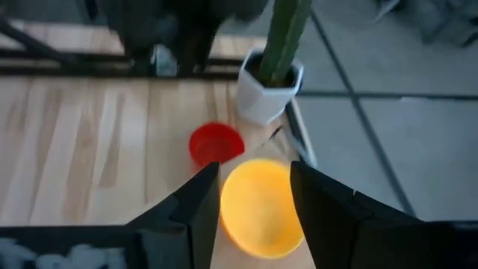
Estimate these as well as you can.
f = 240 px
Camera view: the yellow mini bowl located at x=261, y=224 left or right of the gripper? Right
Distance from the jaw tips to the yellow mini bowl along the approach axis in millimeters? 164 mm
In the hand cam, gripper up or down to aim squarely at the yellow mini bowl? Down
